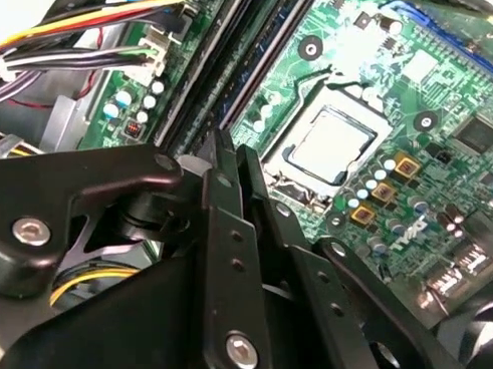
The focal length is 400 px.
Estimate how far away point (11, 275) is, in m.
0.068
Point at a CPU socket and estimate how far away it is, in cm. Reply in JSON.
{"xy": [336, 131], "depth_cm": 20.8}
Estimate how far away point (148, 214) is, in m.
0.111
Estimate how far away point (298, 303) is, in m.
0.089
